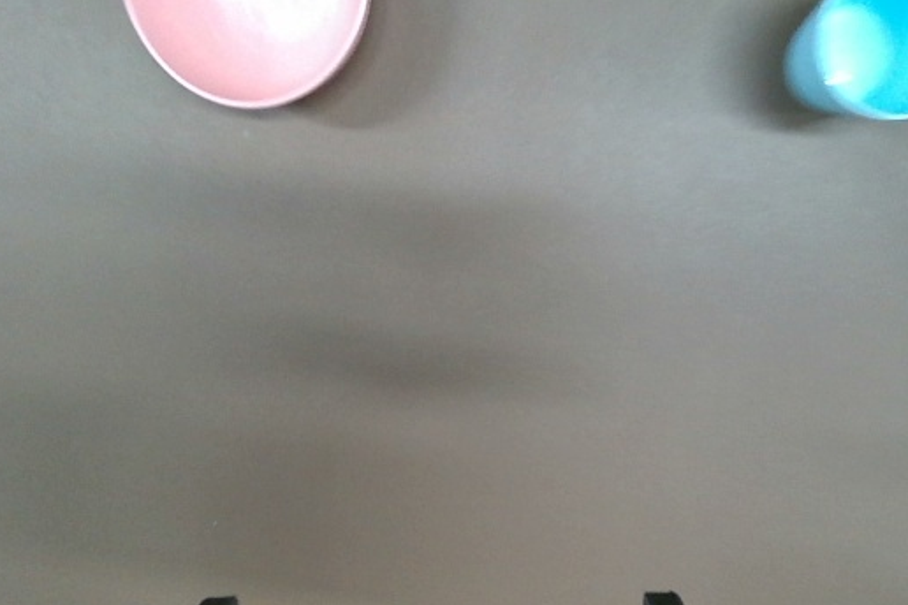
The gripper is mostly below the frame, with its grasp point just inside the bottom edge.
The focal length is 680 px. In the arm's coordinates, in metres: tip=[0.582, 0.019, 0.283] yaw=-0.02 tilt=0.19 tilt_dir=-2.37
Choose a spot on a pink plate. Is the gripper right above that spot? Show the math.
Pink plate: pixel (252, 16)
Going straight down, the gripper lands at: (526, 338)
Gap right in the image ≈ -0.162 m
Gap up in the image ≈ 0.197 m
Image right, in the arm's axes = (cos(yaw), sin(yaw)) = (cos(-0.02), sin(-0.02)) = (1.000, -0.020)
Image up, in the arm's axes = (-sin(yaw), cos(yaw)) = (0.020, 1.000)
Move = gap right * image right + gap up * image up = -0.162 * (1.000, -0.020) + 0.197 * (0.020, 1.000) = (-0.158, 0.200) m
Target = tip + move = (0.582, 0.019) + (-0.158, 0.200) = (0.424, 0.219) m
Length of the move = sqrt((-0.158)^2 + 0.200^2) = 0.255 m
Lined up (within 0.02 m)? 0.255 >= 0.02, so no
